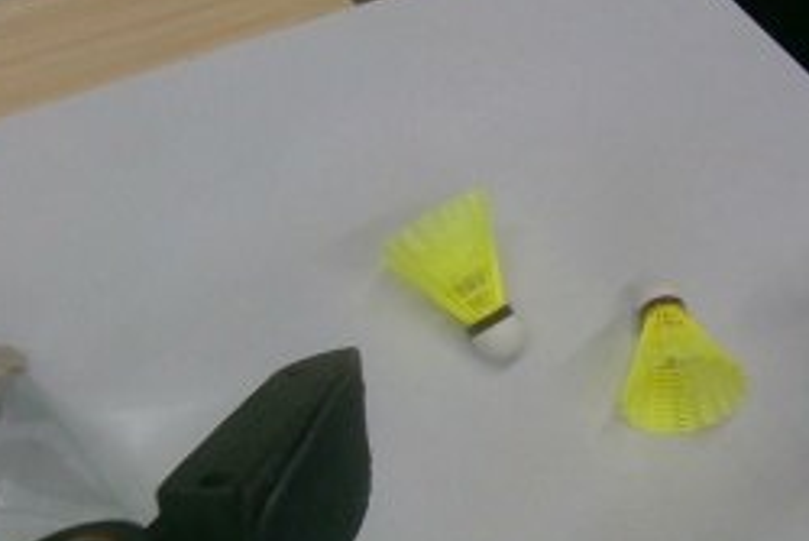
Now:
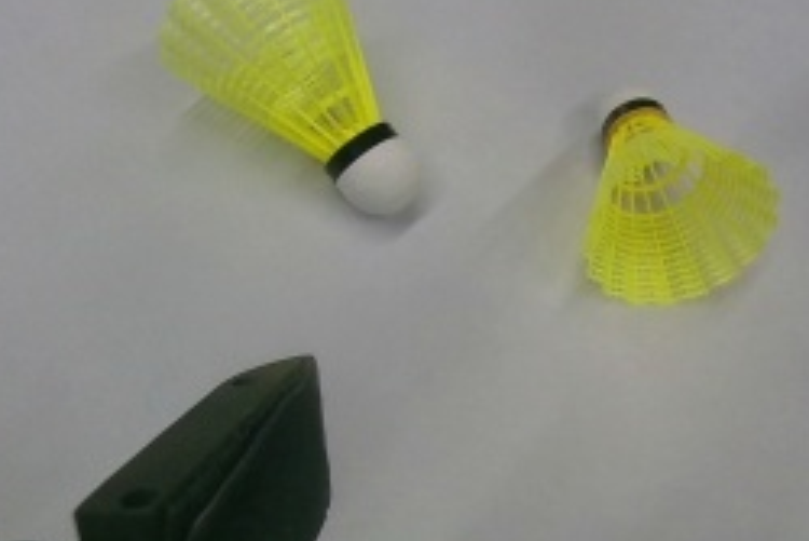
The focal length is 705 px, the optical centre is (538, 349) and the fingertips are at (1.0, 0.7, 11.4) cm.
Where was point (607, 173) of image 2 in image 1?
[641, 348]
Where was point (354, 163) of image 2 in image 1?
[486, 330]
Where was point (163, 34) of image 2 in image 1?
[387, 247]
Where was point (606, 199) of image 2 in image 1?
[639, 360]
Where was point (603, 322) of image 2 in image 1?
[628, 442]
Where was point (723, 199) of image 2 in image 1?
[713, 369]
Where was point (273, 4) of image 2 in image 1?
[454, 236]
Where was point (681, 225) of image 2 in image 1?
[685, 380]
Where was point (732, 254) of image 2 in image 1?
[716, 405]
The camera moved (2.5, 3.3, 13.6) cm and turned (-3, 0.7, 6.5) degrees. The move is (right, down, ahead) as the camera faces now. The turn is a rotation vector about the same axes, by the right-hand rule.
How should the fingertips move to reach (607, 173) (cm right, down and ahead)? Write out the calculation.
In image 1: (641, 348)
Lens distortion: small
Without the rotation = (641, 348) rotated by (3, -0.7, -6.5) degrees = (630, 300)
Shift in y = 300 - 173 = 127 px
Pixels from centre = 300 - 349 = -49 px
Depth = (focal length * move down - pixels from centre * move ahead) / shift = (705 * 3.3 - (-49) * 13.6) / 127 = (2326.5 - (-666.4)) / 127 = 2992.9 / 127 = 23.6 cm
Right of the camera = (x - centre x) * depth / focal length = (607 - 538) * 23.6 / 705 = 2.3 cm
Down from the camera = (y - centre y) * depth / focal length = (173 - 349) * 23.6 / 705 = -5.9 cm
Offset = (right, down, depth) - fingertips = (2.3, -5.9, 23.6) - (1.0, 0.7, 11.4) = (1.3, -6.6, 12.2) cm
Between the fingers? no
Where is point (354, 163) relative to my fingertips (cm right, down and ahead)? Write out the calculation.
In image 1: (486, 330)
Lens distortion: small
Without the rotation = (486, 330) rotated by (3, -0.7, -6.5) degrees = (473, 300)
Shift in y = 300 - 163 = 137 px
Pixels from centre = 300 - 349 = -49 px
Depth = (focal length * move down - pixels from centre * move ahead) / shift = (705 * 3.3 - (-49) * 13.6) / 137 = (2326.5 - (-666.4)) / 137 = 2992.9 / 137 = 21.8 cm
Right of the camera = (x - centre x) * depth / focal length = (354 - 538) * 21.8 / 705 = -5.7 cm
Down from the camera = (y - centre y) * depth / focal length = (163 - 349) * 21.8 / 705 = -5.8 cm
Offset = (right, down, depth) - fingertips = (-5.7, -5.8, 21.8) - (1.0, 0.7, 11.4) = (-6.7, -6.5, 10.4) cm
Between the fingers? no
